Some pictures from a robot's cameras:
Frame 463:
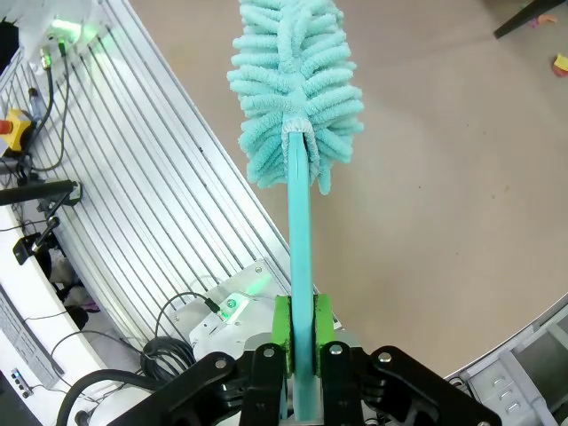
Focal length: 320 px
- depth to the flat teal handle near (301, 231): 13.1 cm.
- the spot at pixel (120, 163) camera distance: 57.0 cm.
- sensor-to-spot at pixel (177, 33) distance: 37.2 cm.
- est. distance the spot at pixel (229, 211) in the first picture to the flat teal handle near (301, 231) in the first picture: 43.9 cm.
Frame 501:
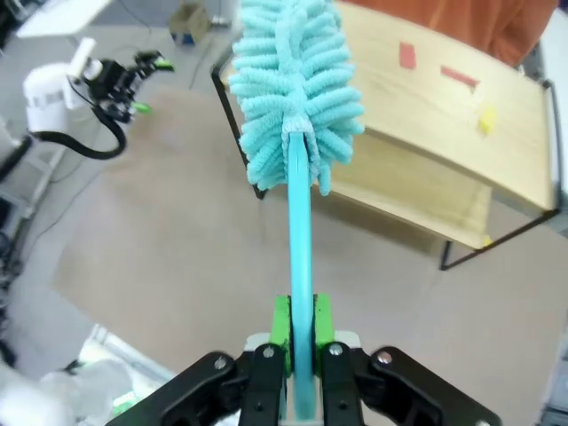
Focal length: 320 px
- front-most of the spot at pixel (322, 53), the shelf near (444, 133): The spot at pixel (322, 53).
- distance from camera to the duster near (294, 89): 13.1 cm.
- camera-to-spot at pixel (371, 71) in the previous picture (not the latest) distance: 35.1 cm.
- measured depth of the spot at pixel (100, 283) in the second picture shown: 61.9 cm.
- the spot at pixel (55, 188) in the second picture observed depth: 170.5 cm.
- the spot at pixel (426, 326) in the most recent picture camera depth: 55.4 cm.
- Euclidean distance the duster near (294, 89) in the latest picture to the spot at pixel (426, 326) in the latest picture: 56.9 cm.
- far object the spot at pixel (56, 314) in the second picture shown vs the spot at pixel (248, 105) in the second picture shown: The spot at pixel (56, 314) in the second picture shown.
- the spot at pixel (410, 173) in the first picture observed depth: 36.9 cm.
